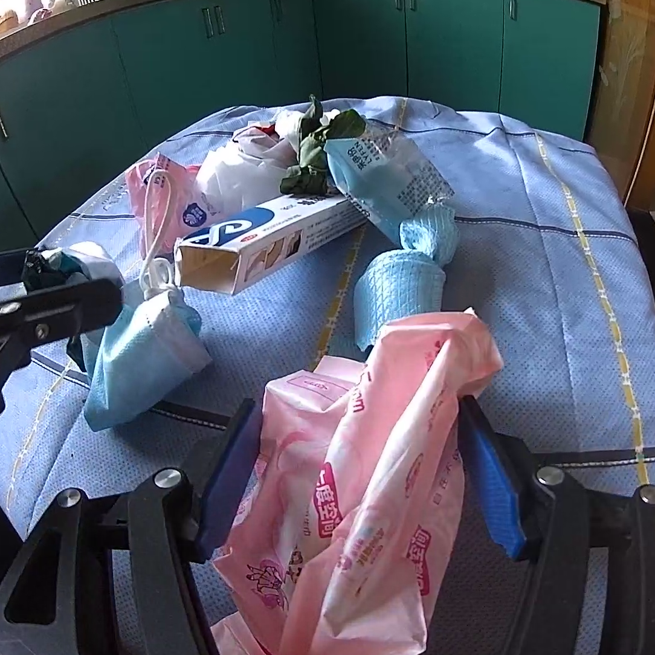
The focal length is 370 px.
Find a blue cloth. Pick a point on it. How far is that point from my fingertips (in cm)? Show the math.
Where the fingertips would meet: pixel (364, 412), depth: about 12.9 cm
Blue cloth: pixel (398, 284), depth: about 16.5 cm
Forward = object depth - fingertip depth = 16.5 - 12.9 = 3.6 cm
Right of the fingertips: about 1.5 cm
Down from the fingertips: about -4.8 cm
Total distance = sqrt(forward^2 + right^2 + down^2) = sqrt(3.6^2 + 1.5^2 + (-4.8)^2) = 6.2 cm
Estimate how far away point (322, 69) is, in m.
1.500
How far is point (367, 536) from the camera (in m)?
0.078
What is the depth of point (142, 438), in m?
0.149
